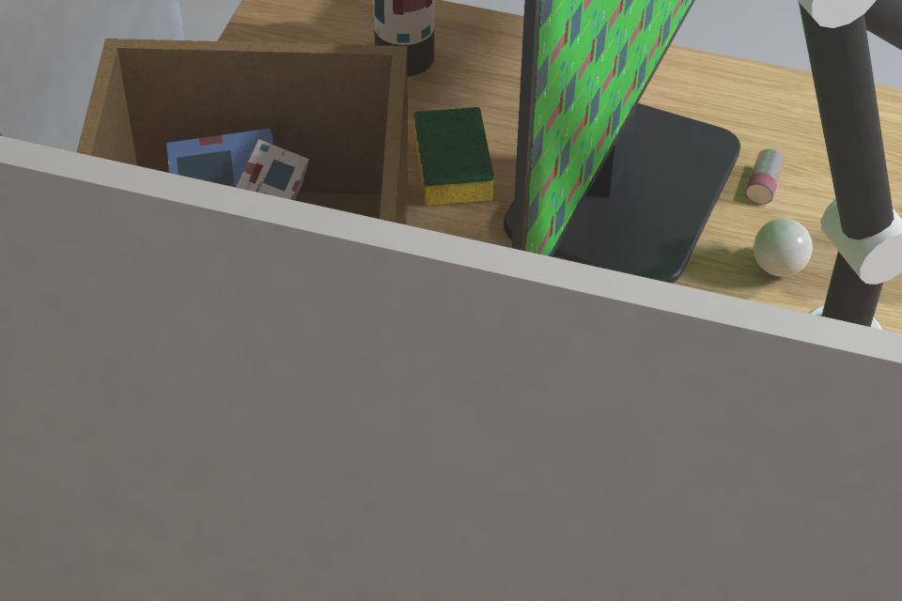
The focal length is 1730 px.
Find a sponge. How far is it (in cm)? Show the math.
Position in the image: (453, 156)
Endpoints: (419, 158), (489, 153)
Size in the image = √((489 − 419)² + (158 − 153)²) = 70 px
Actual size ≈ 6.5 cm
Distance = focal length × actual size ÷ size in the image = 1730 × 6.5 ÷ 70 = 160.6 cm
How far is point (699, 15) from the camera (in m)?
3.069
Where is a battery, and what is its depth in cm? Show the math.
Position in the image: (765, 177)
Endpoints: (756, 203), (774, 149)
Size in the image = √((774 − 756)² + (203 − 149)²) = 57 px
Actual size ≈ 5.5 cm
Distance = focal length × actual size ÷ size in the image = 1730 × 5.5 ÷ 57 = 166.9 cm
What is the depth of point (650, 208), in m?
1.582
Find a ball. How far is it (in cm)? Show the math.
Position in the image: (783, 247)
Endpoints: (762, 267), (803, 226)
Size in the image = √((803 − 762)² + (267 − 226)²) = 58 px
Actual size ≈ 5.0 cm
Distance = focal length × actual size ÷ size in the image = 1730 × 5.0 ÷ 58 = 149.1 cm
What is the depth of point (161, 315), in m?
1.028
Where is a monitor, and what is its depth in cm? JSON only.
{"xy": [593, 120], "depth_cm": 138.5}
